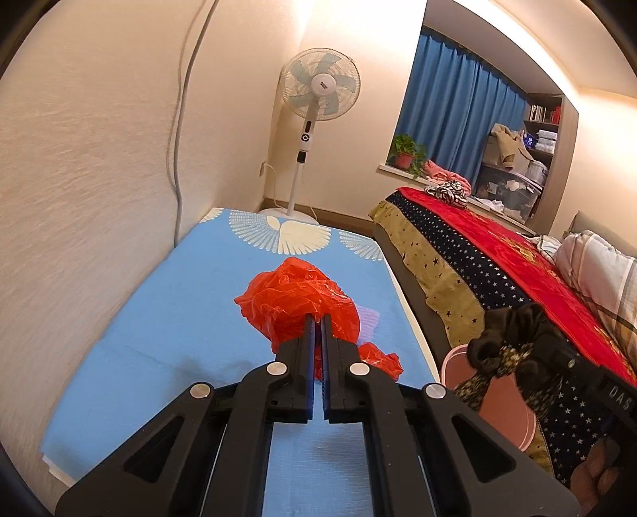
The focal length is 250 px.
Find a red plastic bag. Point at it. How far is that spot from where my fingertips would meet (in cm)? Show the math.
Where the fingertips would meet: at (318, 323), depth ≈ 13.1 cm
Red plastic bag: at (277, 300), depth ≈ 13.1 cm
Forward = object depth - fingertip depth = 13.1 - 13.1 = 0.0 cm
Right of the fingertips ≈ -2.2 cm
Down from the fingertips ≈ -1.3 cm
Distance = sqrt(forward^2 + right^2 + down^2) = sqrt(0.0^2 + (-2.2)^2 + (-1.3)^2) = 2.6 cm
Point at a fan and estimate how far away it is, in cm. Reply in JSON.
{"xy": [319, 85], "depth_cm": 102.0}
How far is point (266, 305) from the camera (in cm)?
13.2
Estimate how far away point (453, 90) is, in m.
1.787
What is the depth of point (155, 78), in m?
0.200
